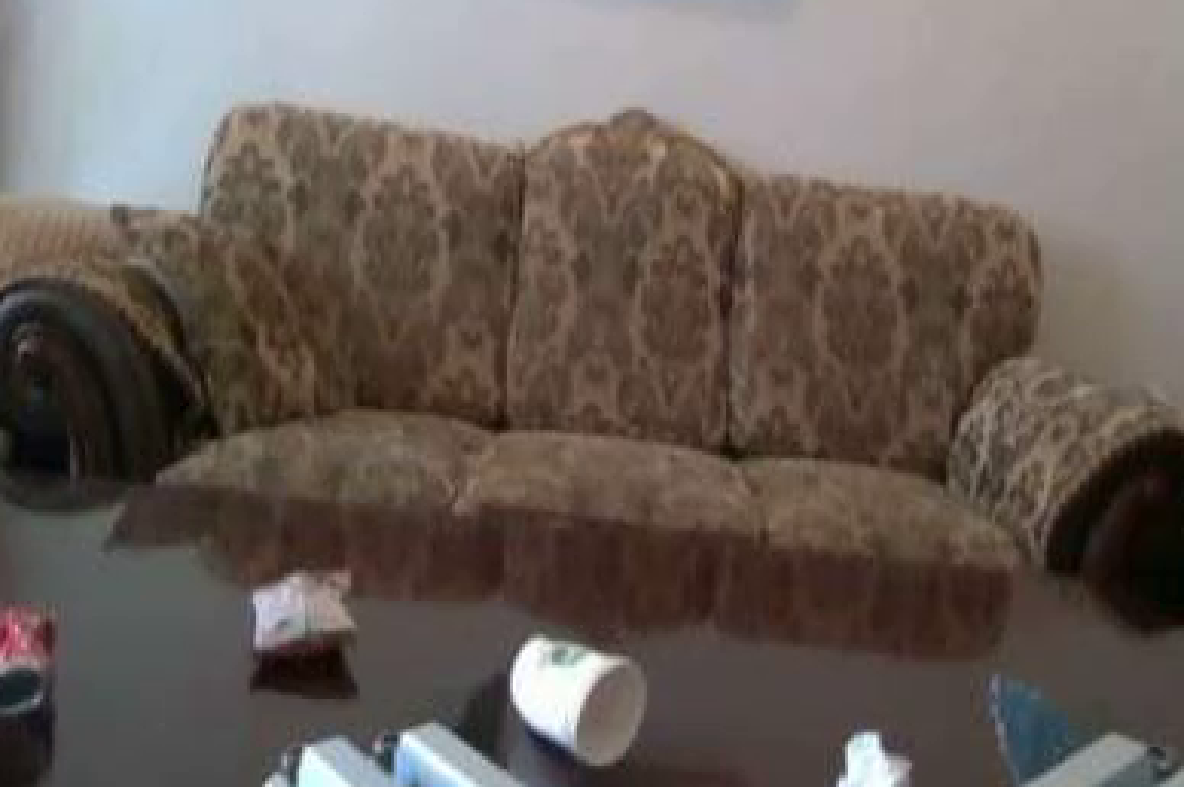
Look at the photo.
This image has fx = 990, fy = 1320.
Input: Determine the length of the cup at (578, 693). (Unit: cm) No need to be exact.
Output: 12 centimetres.
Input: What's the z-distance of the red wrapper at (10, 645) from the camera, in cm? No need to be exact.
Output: 75 centimetres.
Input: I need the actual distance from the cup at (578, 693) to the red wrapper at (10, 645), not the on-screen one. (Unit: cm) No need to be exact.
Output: 43 centimetres.
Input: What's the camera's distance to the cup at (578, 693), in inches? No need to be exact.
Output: 31 inches.
